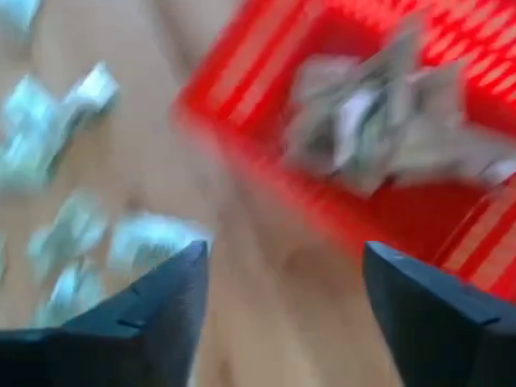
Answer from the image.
Where is the red basket located at (493, 235) relative to the crinkled packet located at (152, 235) in the image, left or right?
(A) right (B) left
(A) right
Is 0.2 m forward too far, in the sense that the gripper's fingertips would go past the crinkled packet?
(A) No (B) Yes
(B) Yes
